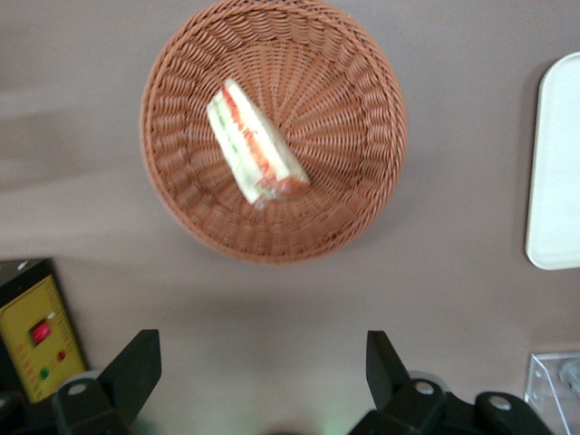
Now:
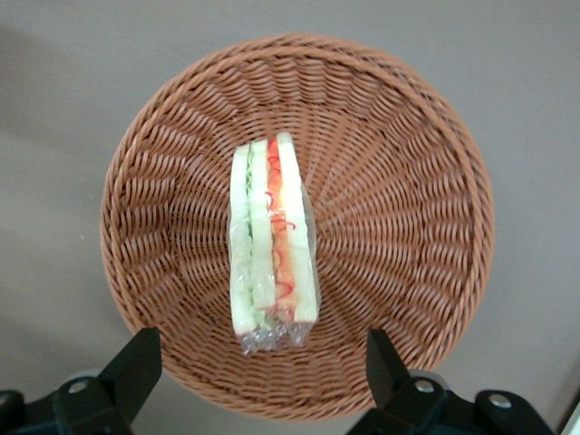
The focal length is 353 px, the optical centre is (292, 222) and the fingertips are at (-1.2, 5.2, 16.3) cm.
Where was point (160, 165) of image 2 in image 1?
[170, 143]
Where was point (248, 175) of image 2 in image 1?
[220, 117]
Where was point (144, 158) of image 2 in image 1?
[158, 143]
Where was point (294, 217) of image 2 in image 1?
[254, 127]
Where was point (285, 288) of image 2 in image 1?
[265, 167]
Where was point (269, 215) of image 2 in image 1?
[241, 133]
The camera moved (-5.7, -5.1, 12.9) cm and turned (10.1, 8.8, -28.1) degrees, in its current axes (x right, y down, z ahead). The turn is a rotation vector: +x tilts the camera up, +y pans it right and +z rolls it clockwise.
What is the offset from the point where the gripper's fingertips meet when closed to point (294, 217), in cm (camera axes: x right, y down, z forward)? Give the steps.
In image 1: (254, 127)
Lens distortion: small
Corrected for the turn = (254, 127) rotated by (-10.1, -8.8, 28.1) degrees = (236, 169)
Disparity in x = 236 − 294 = -58 px
Pixels from centre = 236 − 292 = -56 px
Depth = (focal length × move right − pixels from centre × move ahead) ÷ disparity = (353 × (-5.7) − (-56) × 12.9) ÷ (-58) = (-2012.1 − (-722.4)) ÷ (-58) = -1289.7 ÷ (-58) = 22.2 cm
Right of the camera = (x − centre x) × depth ÷ focal length = (294 − 292) × 22.2 ÷ 353 = 0.1 cm
Down from the camera = (y − centre y) × depth ÷ focal length = (217 − 222) × 22.2 ÷ 353 = -0.3 cm
Offset = (right, down, depth) − fingertips = (0.1, -0.3, 22.2) − (-1.2, 5.2, 16.3) = (1.3, -5.5, 5.9) cm
Between the fingers? no
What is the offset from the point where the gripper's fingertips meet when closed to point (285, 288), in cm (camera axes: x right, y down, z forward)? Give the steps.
In image 1: (265, 167)
Lens distortion: small
Corrected for the turn = (265, 167) rotated by (-10.1, -8.8, 28.1) degrees = (227, 208)
Disparity in y = 208 − 288 = -80 px
Pixels from centre = 208 − 222 = -14 px
Depth = (focal length × move down − pixels from centre × move ahead) ÷ disparity = (353 × (-5.1) − (-14) × 12.9) ÷ (-80) = (-1800.3 − (-180.6)) ÷ (-80) = -1619.7 ÷ (-80) = 20.2 cm
Right of the camera = (x − centre x) × depth ÷ focal length = (285 − 292) × 20.2 ÷ 353 = -0.4 cm
Down from the camera = (y − centre y) × depth ÷ focal length = (288 − 222) × 20.2 ÷ 353 = 3.8 cm
Offset = (right, down, depth) − fingertips = (-0.4, 3.8, 20.2) − (-1.2, 5.2, 16.3) = (0.8, -1.4, 3.9) cm
Between the fingers? no
